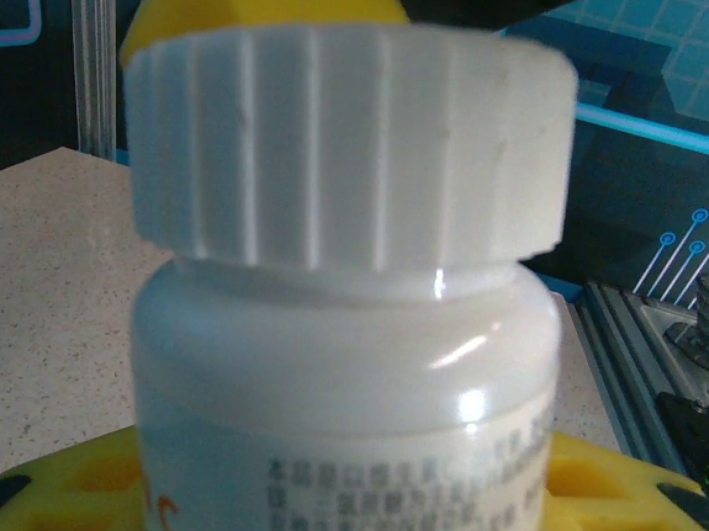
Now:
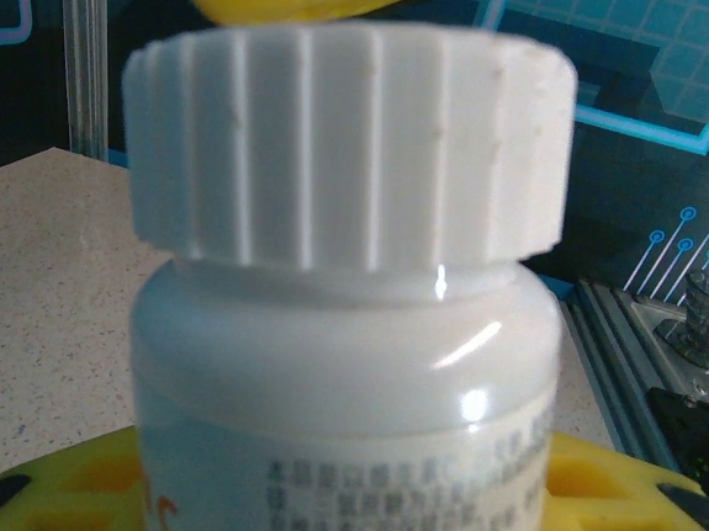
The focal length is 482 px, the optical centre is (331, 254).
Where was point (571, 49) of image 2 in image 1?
[581, 50]
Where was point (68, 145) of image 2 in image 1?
[77, 145]
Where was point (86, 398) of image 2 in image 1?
[91, 398]
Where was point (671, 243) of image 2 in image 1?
[682, 245]
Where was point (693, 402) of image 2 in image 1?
[703, 407]
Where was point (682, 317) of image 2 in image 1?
[693, 320]
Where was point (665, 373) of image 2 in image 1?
[674, 378]
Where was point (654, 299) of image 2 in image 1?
[664, 302]
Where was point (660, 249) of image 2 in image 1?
[671, 251]
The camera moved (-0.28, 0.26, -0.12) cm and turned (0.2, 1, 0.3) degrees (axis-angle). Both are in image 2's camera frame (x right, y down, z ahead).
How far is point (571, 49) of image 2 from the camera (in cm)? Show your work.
Same point in image 1: (581, 50)
Lens distortion: small
Without the rotation = (581, 50) rotated by (-0.2, -1, -0.3) degrees = (569, 52)
Parallax in y = 52 - 49 = 3 px, too small to triangulate
Depth ≈ 53.8 cm
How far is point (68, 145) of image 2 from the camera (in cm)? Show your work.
Same point in image 1: (77, 145)
Lens distortion: small
Without the rotation = (77, 145) rotated by (-0.2, -1, -0.3) degrees = (66, 147)
Parallax in x = 66 - 68 = -2 px, too small to triangulate
Depth ≈ 69.0 cm
